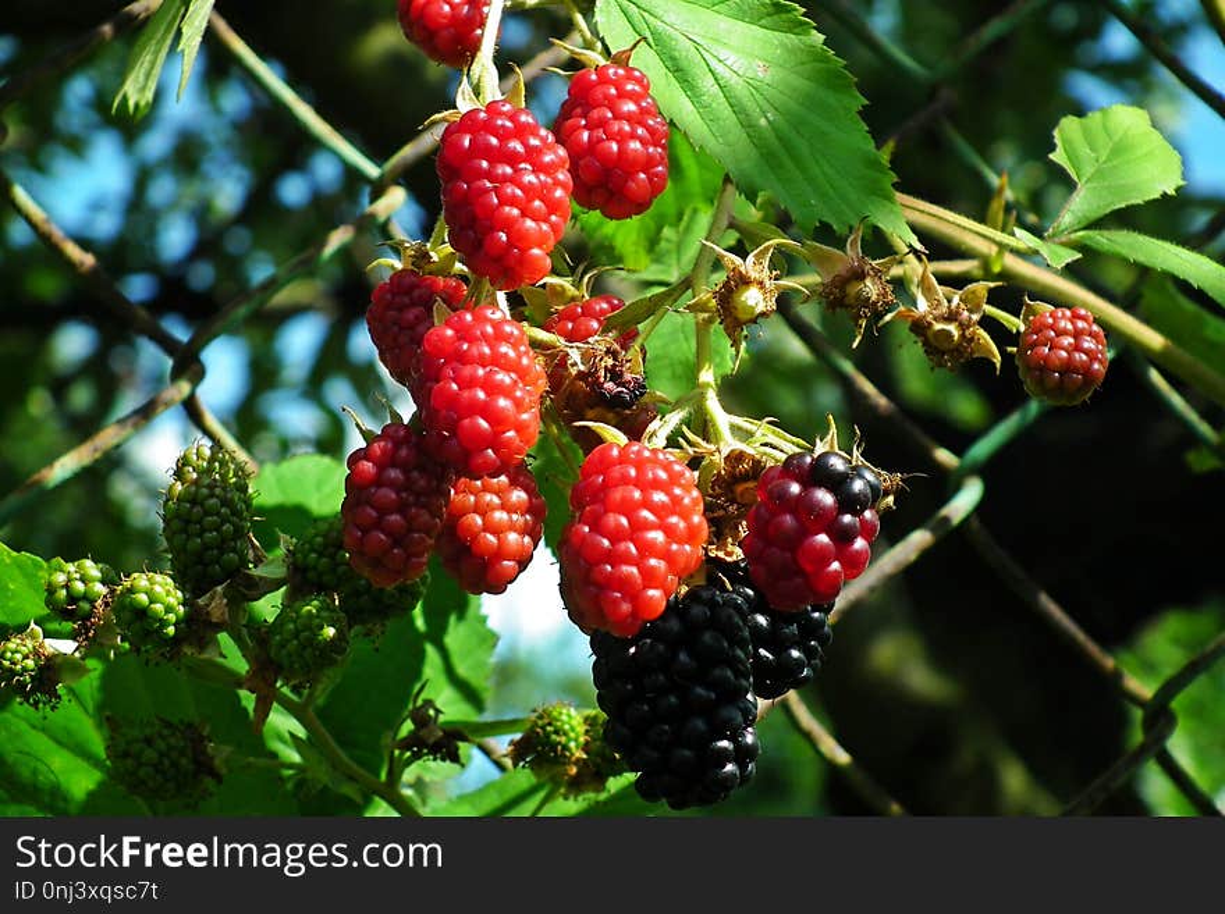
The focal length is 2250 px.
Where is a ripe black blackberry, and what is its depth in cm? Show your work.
Pixel: (684, 697)
Edges: (681, 808), (686, 591)
Size in pixels = √((686 - 681)² + (808 - 591)²) = 217 px
Physical size ≈ 2.7 cm
Depth = focal length × physical size / size in pixels = 2250 × 2.7 / 217 = 28.0 cm
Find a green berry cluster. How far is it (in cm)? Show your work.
Pixel: (206, 518)
Edges: (203, 593), (208, 445)
Size in pixels = √((208 - 203)² + (593 - 445)²) = 148 px
Physical size ≈ 1.9 cm
Depth = focal length × physical size / size in pixels = 2250 × 1.9 / 148 = 28.9 cm
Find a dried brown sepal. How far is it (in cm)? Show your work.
Pixel: (854, 281)
Edges: (813, 241), (880, 317)
Size in pixels = √((880 - 813)² + (317 - 241)²) = 101 px
Physical size ≈ 1.4 cm
Depth = focal length × physical size / size in pixels = 2250 × 1.4 / 101 = 31.2 cm
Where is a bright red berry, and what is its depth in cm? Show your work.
Pixel: (629, 537)
Edges: (603, 629), (653, 448)
Size in pixels = √((653 - 603)² + (629 - 448)²) = 188 px
Physical size ≈ 2.3 cm
Depth = focal length × physical size / size in pixels = 2250 × 2.3 / 188 = 27.5 cm
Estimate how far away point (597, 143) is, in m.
0.289
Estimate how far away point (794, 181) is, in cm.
30.7
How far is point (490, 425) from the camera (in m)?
0.268
